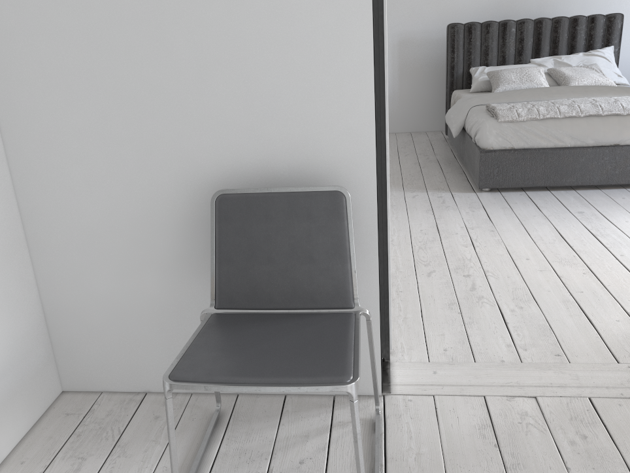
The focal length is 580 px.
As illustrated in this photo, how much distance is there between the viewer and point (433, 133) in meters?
6.49

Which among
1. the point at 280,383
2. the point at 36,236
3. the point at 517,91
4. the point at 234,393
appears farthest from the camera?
the point at 517,91

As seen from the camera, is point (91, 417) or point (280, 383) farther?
point (91, 417)

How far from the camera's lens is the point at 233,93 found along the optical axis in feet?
5.69

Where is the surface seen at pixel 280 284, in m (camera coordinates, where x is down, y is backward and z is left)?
(0.14, -1.74, 0.10)

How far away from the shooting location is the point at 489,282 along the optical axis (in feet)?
9.36

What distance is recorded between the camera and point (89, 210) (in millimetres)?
1917

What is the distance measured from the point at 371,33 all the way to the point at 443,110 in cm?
514

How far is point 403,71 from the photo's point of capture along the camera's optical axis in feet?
21.1

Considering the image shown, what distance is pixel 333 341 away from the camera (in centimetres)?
154

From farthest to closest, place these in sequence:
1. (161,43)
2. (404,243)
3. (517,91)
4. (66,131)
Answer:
1. (517,91)
2. (404,243)
3. (66,131)
4. (161,43)

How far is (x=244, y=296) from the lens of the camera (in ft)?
5.75

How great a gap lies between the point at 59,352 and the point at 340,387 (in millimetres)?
1274

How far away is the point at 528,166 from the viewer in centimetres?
414

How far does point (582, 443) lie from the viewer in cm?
177

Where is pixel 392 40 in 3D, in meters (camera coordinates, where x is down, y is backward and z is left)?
(-2.15, -6.33, -0.85)

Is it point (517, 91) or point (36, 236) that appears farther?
point (517, 91)

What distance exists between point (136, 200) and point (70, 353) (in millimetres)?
673

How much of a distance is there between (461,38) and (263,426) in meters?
4.93

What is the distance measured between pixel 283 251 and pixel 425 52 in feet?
17.1

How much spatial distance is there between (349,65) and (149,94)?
0.61 meters

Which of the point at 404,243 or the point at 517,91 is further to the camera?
the point at 517,91

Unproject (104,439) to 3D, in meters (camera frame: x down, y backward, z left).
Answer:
(0.67, -1.92, 0.69)
